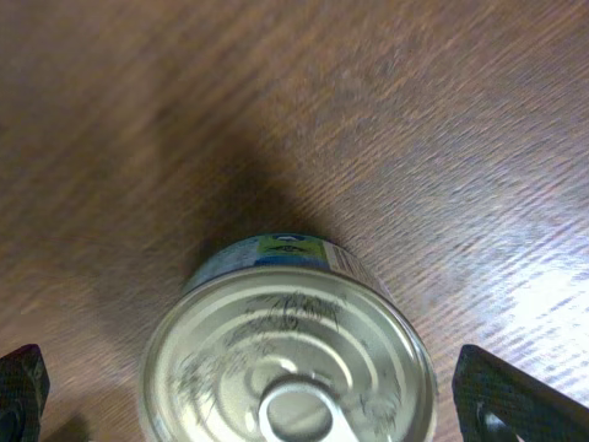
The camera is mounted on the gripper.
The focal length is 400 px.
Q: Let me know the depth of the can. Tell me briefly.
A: Roughly 99 mm.
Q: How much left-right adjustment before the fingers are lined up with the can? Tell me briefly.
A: About 9 mm right.
